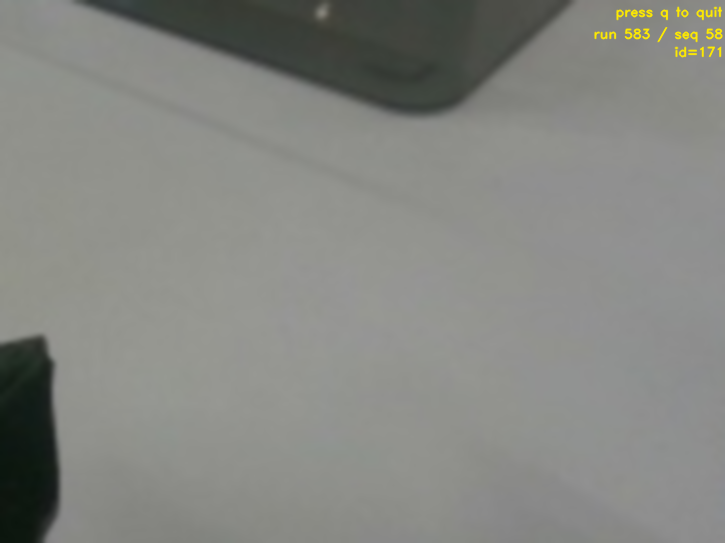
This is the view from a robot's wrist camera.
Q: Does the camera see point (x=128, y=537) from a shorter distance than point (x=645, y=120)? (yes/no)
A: yes
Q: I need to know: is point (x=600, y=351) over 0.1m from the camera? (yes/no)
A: yes
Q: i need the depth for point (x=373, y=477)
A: 0.18m
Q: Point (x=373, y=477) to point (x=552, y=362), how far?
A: 0.06m
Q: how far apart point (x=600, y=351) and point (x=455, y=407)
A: 0.04m
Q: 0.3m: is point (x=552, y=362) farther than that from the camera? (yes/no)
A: no
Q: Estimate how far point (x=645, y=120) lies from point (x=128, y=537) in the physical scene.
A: 0.22m
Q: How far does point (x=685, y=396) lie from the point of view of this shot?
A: 0.20m
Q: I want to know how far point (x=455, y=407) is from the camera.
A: 0.19m
